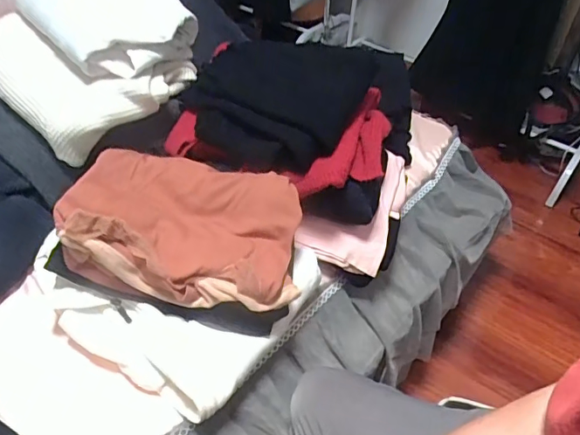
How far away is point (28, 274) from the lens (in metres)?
0.709

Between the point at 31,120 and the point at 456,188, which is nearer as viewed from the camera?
the point at 31,120

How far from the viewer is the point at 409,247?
0.883 m

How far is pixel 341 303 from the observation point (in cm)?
78.5

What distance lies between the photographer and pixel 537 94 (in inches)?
67.56

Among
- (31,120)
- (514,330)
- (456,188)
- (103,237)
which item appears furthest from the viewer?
(514,330)

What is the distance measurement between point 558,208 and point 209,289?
138.6cm

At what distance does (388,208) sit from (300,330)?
0.792 ft

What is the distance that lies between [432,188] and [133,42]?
1.905 feet

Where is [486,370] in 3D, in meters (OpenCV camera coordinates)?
(0.454, 0.355, 1.149)

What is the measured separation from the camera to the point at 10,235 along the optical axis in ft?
2.310

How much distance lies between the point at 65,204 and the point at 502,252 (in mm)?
1194

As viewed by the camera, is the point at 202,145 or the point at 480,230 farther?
the point at 480,230

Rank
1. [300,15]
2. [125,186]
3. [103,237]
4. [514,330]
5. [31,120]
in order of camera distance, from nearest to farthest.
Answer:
[103,237]
[125,186]
[31,120]
[514,330]
[300,15]

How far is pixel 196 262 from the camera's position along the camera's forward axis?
23.57 inches

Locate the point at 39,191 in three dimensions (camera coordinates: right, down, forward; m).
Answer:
(-0.363, -0.037, 0.736)

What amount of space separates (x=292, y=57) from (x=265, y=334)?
0.443m

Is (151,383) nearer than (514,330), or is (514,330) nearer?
(151,383)

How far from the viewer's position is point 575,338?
1.221m

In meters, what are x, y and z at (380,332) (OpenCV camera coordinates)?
(0.148, 0.188, 0.816)

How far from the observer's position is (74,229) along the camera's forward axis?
544 mm

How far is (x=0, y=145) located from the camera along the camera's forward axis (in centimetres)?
75.4

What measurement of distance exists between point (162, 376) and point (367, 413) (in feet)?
0.781
